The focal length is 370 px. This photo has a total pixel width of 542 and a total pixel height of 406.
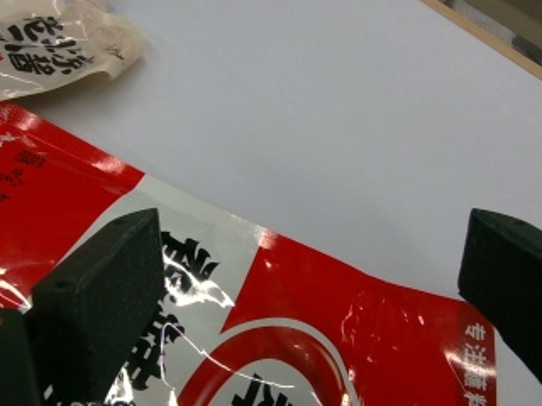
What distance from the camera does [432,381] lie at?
133mm

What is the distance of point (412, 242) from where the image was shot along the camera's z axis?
0.180 meters

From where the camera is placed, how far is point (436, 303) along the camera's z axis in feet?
0.502

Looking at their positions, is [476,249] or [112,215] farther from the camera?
[112,215]

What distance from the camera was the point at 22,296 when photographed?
11.0 cm

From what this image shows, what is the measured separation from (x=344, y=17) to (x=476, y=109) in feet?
0.417

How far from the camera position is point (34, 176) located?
0.440 feet

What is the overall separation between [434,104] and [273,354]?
0.691 ft

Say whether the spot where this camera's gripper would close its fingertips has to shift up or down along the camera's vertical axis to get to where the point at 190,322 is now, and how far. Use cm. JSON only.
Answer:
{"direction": "down", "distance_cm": 3.5}

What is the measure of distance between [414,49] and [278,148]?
178 millimetres

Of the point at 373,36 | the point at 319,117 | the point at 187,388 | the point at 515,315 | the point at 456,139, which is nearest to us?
the point at 515,315

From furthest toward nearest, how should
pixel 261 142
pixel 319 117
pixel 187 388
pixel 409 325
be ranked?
pixel 319 117 > pixel 261 142 > pixel 409 325 > pixel 187 388

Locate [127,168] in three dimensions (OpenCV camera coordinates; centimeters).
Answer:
(-6.1, -1.5, 15.9)

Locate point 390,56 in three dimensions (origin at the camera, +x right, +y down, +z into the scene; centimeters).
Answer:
(9.2, -11.2, 27.9)

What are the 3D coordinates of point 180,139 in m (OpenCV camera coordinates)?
(-0.045, -0.031, 0.183)

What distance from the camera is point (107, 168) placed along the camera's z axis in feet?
0.506

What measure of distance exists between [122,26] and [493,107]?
262mm

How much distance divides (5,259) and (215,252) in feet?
0.221

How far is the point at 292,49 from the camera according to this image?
9.91 inches

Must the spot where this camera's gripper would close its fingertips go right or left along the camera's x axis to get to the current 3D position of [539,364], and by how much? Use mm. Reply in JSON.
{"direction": "right", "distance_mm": 42}

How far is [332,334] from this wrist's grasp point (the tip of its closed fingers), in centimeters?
5.2

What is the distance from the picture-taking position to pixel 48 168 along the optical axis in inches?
5.48

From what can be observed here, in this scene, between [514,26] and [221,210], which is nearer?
[221,210]

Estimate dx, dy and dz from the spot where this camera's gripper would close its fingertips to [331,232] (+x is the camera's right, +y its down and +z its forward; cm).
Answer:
(1.6, 0.7, 6.0)

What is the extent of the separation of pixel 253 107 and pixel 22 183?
11.9 centimetres

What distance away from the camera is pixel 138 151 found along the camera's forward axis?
17.2cm

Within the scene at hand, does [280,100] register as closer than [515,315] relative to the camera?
No
